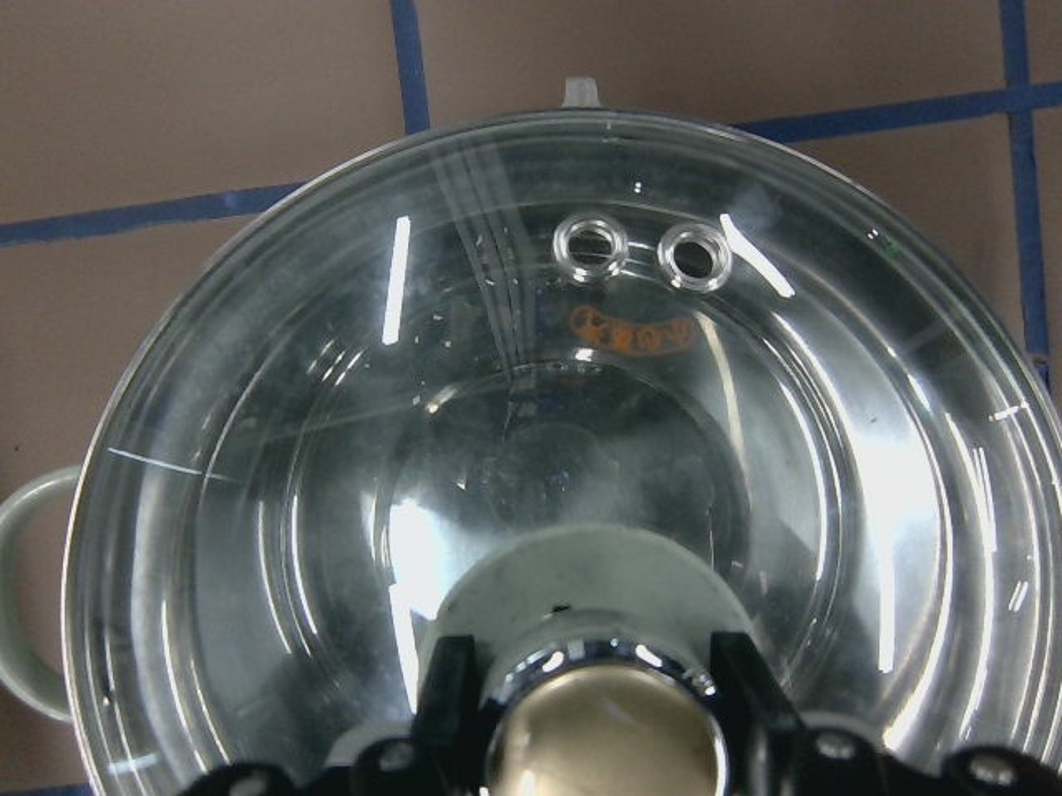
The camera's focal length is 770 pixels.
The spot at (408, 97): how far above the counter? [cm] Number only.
0.0
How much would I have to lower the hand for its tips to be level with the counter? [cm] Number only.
15.8
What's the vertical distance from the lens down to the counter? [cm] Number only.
31.4
